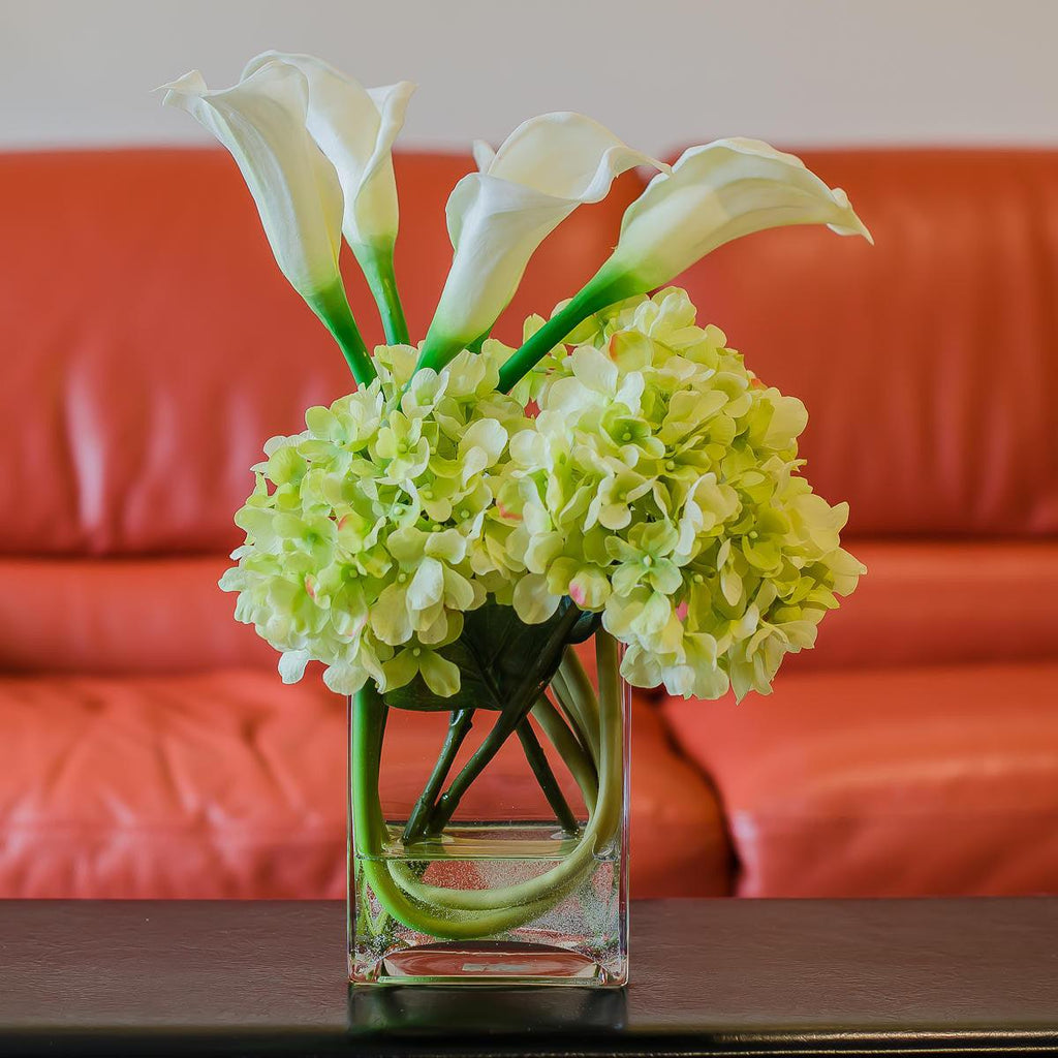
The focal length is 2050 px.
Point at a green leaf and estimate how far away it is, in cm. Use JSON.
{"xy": [495, 659], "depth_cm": 92.5}
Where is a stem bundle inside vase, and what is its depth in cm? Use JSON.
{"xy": [572, 750], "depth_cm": 94.1}
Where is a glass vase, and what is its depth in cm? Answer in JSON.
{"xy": [494, 823], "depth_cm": 94.1}
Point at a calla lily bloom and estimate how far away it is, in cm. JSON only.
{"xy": [696, 225], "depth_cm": 91.0}
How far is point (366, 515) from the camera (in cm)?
89.0
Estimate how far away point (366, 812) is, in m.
0.935
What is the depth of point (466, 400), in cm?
91.7
